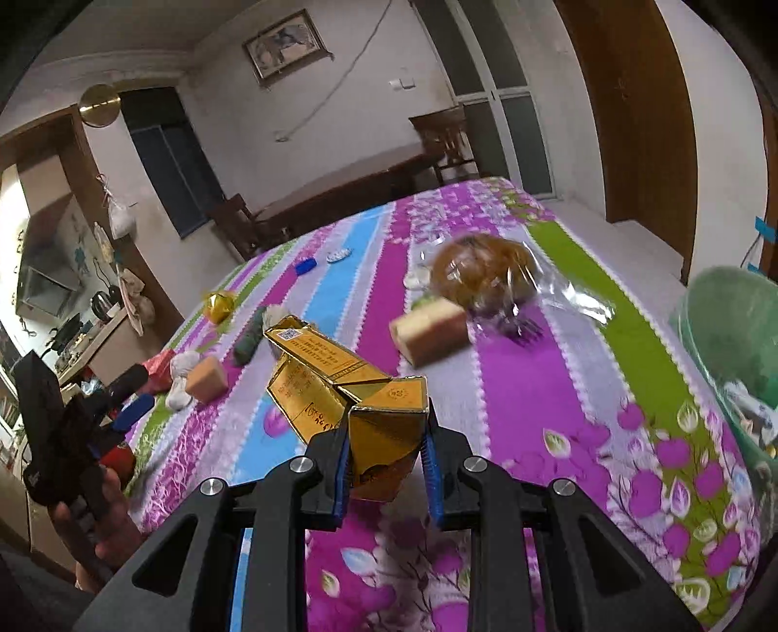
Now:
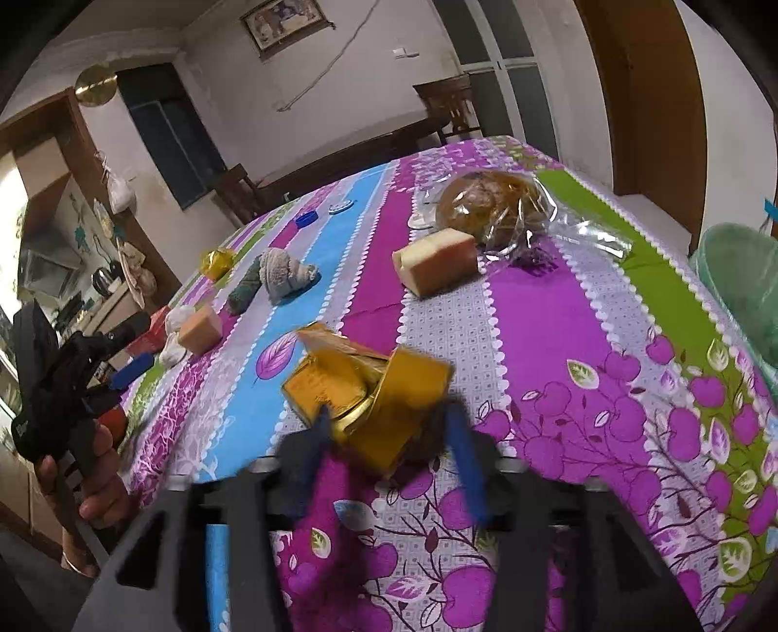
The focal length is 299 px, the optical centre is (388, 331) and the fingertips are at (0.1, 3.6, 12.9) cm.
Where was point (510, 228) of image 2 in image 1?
[499, 298]
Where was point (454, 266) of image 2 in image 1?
[446, 338]
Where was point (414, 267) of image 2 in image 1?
[409, 341]
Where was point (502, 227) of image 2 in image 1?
[491, 298]
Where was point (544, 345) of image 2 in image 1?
[524, 416]
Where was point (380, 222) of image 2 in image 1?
[377, 278]
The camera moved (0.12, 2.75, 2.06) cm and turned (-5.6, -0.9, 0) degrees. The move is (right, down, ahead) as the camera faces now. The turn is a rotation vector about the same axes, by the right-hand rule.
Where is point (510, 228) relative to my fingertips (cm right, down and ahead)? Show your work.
Match in image 1: (499, 298)
Lens distortion: too large to triangulate
Depth by eye ~ 19.2 cm
Right of the camera ~ 8.7 cm
Down from the camera ~ -7.4 cm
Offset = (right, down, depth) - fingertips = (8.7, -7.4, 19.2) - (0.1, 3.6, 12.9) = (8.6, -11.0, 6.3) cm
Is that point where the fingertips would close? no
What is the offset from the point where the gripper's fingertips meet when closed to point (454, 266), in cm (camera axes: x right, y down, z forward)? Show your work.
Match in image 1: (446, 338)
Lens distortion: small
Without the rotation = (446, 338) rotated by (5.6, 0.9, 0) degrees = (451, 309)
Disparity in y = 309 - 266 = 43 px
Pixels from centre = 309 - 331 = -22 px
Depth = (focal length * move down - pixels from centre * move ahead) / disparity = (299 * 2.75 - (-22) * 2.06) / 43 = (822.25 - (-45.32)) / 43 = 867.57 / 43 = 20.2 cm
Right of the camera ~ 4.6 cm
Down from the camera ~ -4.5 cm
Offset = (right, down, depth) - fingertips = (4.6, -4.5, 20.2) - (0.1, 3.6, 12.9) = (4.5, -8.1, 7.3) cm
Is that point where the fingertips would close? no
